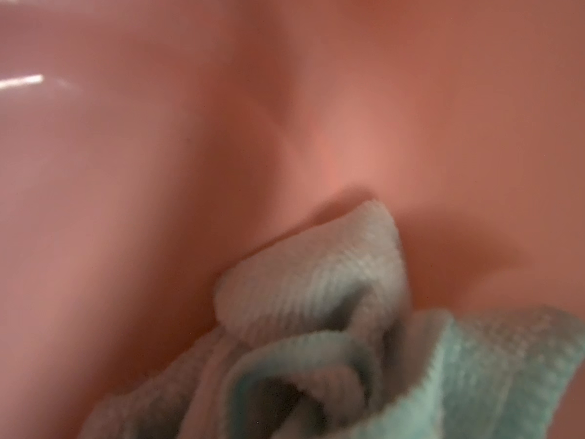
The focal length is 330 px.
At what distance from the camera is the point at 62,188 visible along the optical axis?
6.9 centimetres

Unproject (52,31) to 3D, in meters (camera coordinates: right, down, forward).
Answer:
(-0.038, -0.029, 0.060)

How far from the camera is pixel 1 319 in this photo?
0.240 feet

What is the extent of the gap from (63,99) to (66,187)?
0.015m

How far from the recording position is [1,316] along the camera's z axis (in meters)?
0.073

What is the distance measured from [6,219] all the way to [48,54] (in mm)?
27

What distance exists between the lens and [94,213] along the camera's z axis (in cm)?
7.3

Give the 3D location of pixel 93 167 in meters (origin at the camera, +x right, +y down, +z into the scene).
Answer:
(-0.036, -0.009, 0.068)

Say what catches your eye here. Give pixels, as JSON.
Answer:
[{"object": "pink inner wall", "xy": [542, 55]}, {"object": "cloth", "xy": [340, 359]}]

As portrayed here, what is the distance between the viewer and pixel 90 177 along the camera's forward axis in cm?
6.9

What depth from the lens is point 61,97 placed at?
0.064 meters

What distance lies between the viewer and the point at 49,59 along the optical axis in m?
0.061

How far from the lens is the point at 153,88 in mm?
66
